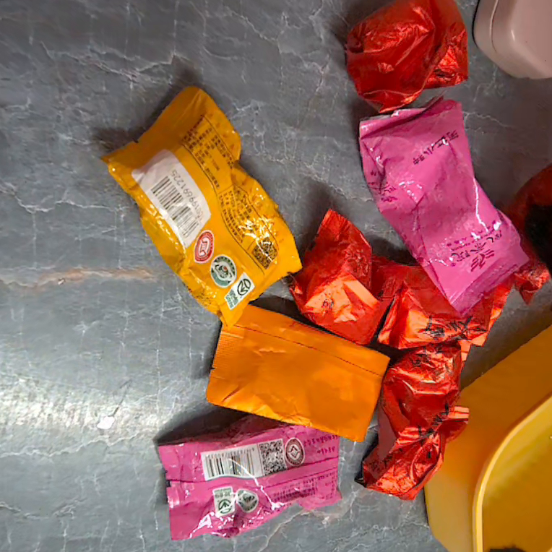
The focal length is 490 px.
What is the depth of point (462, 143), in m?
0.26
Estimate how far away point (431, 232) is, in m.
0.29
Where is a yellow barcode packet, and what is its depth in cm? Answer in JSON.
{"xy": [212, 223], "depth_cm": 22.7}
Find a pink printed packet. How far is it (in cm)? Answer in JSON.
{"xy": [458, 235], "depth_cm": 27.8}
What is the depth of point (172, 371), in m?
0.27
